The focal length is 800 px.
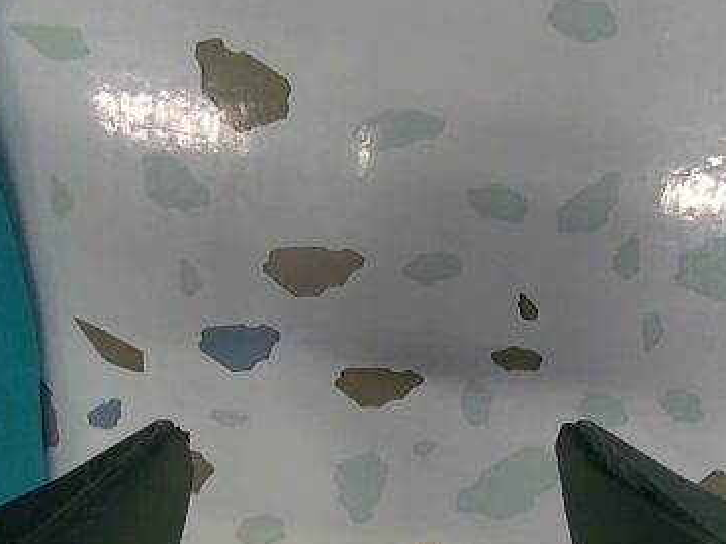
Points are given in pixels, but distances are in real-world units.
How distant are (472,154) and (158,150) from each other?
62 millimetres

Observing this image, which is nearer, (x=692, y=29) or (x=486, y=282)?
(x=692, y=29)

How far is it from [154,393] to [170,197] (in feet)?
0.165

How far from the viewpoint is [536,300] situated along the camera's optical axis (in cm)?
16.2

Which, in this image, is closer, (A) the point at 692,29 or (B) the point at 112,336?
(A) the point at 692,29

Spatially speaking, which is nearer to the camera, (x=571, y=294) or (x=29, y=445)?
(x=571, y=294)

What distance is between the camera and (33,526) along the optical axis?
0.091m

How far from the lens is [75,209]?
0.558 feet

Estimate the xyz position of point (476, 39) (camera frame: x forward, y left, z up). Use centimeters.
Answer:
(14.3, -2.0, 4.0)

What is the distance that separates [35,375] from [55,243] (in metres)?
0.035

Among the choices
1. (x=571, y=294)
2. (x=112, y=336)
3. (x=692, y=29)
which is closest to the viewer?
(x=692, y=29)

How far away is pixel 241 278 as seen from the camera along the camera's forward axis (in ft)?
0.560

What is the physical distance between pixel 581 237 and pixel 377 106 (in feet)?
0.153

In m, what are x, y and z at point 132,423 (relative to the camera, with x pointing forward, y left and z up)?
(0.193, 0.056, -0.037)

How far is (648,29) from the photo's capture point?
138 mm

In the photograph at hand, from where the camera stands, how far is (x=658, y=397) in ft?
0.547

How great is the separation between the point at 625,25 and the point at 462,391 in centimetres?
8.0

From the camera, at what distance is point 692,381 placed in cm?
16.4

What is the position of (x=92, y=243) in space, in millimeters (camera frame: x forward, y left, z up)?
(173, 58, 6)

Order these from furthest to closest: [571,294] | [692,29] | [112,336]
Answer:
1. [112,336]
2. [571,294]
3. [692,29]

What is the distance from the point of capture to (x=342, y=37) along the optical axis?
5.77 inches

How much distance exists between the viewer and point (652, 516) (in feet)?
0.324

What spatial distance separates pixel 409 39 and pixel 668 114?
48 millimetres
